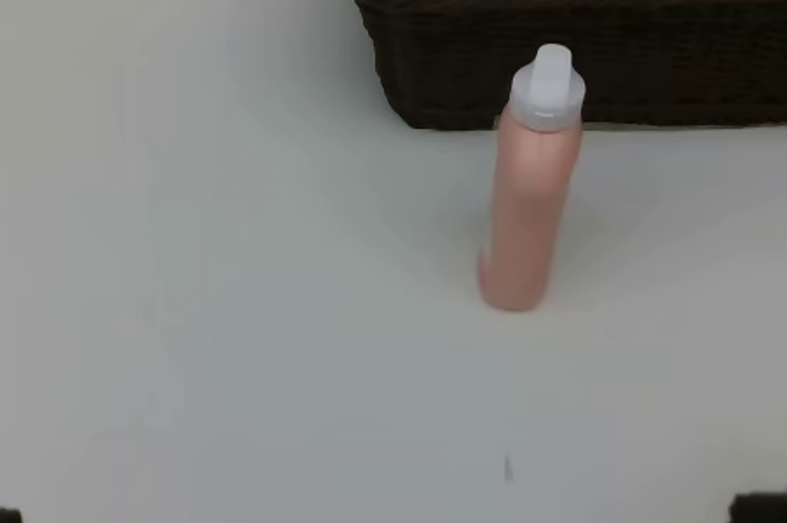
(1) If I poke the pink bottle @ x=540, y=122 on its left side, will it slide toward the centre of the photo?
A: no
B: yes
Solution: A
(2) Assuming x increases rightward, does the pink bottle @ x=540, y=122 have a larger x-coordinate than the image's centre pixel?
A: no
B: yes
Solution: B
